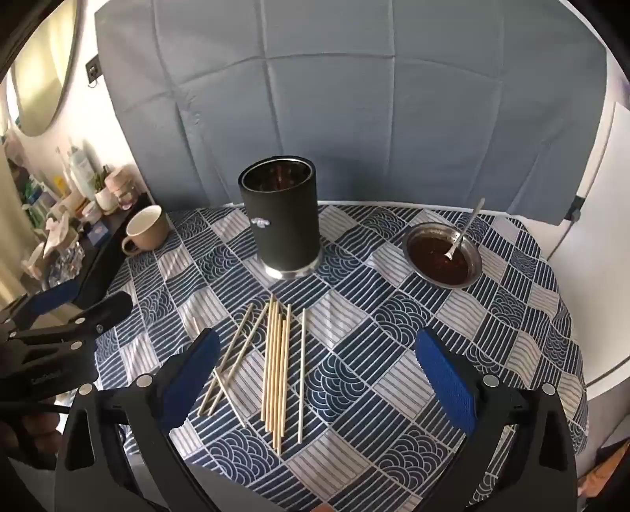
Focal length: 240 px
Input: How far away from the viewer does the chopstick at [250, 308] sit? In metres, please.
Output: The camera is 0.360 m from the chopstick at [250, 308].
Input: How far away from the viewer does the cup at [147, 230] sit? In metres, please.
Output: The camera is 0.416 m from the cup at [147, 230].
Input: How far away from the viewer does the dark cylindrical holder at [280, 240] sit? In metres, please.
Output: The camera is 0.342 m from the dark cylindrical holder at [280, 240].
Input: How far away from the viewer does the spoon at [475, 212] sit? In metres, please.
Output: The camera is 0.384 m from the spoon at [475, 212].
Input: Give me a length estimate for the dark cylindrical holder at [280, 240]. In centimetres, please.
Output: I make the dark cylindrical holder at [280, 240] about 19.5 cm.
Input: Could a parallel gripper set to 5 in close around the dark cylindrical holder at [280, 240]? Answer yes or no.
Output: yes
